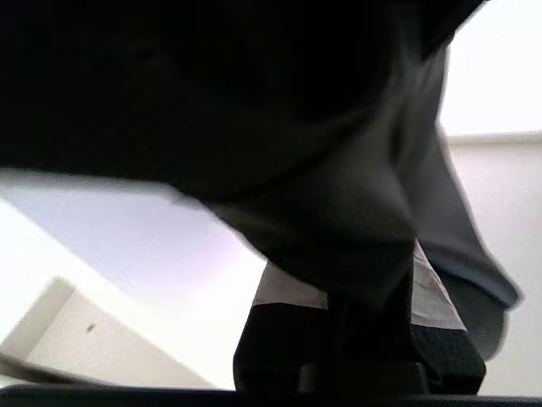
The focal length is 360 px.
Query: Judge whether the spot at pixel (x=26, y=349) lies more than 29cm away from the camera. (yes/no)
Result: Yes.
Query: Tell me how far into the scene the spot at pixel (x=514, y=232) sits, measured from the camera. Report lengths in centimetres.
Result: 48cm.
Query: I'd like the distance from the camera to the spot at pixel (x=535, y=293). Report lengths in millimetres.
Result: 406mm.
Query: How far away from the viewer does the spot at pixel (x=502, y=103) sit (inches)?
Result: 21in.
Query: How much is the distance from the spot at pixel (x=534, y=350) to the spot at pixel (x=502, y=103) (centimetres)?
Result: 37cm.
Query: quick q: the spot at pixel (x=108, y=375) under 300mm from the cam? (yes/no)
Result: No.
